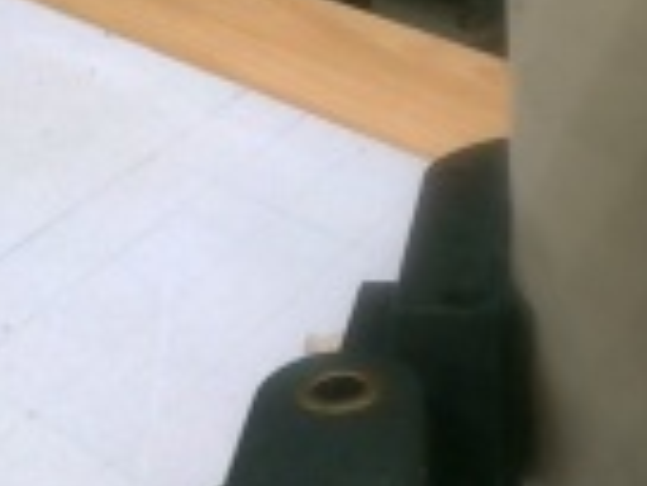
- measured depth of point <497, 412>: 3 in
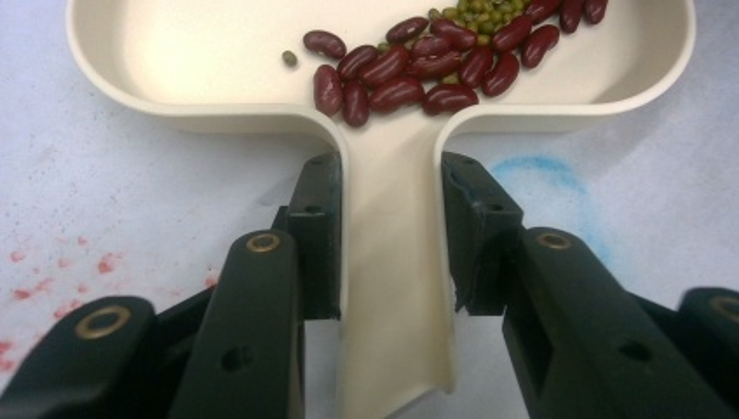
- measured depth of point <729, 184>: 5 in
